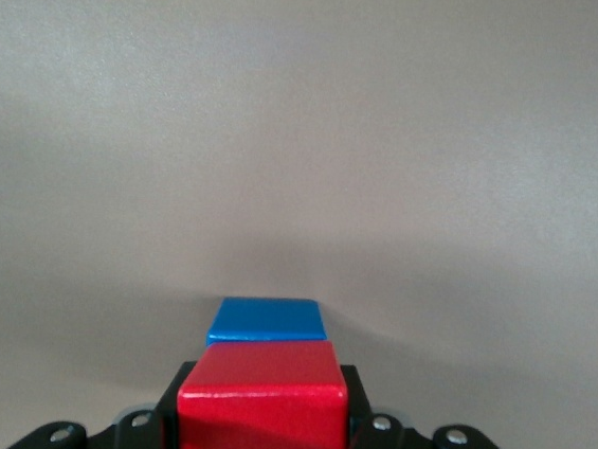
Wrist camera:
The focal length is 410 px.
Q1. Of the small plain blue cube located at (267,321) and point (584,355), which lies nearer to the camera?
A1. The small plain blue cube located at (267,321).

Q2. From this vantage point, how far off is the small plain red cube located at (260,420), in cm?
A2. 12.3 centimetres.

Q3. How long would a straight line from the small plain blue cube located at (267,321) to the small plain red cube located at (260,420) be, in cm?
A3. 6.1 centimetres.

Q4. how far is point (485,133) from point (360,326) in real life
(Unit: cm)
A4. 11.7 centimetres.

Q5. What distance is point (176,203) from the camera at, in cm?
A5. 20.1 centimetres.

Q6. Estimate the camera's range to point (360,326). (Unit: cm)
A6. 21.3 centimetres.

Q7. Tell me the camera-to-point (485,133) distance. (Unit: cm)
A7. 20.6 centimetres.

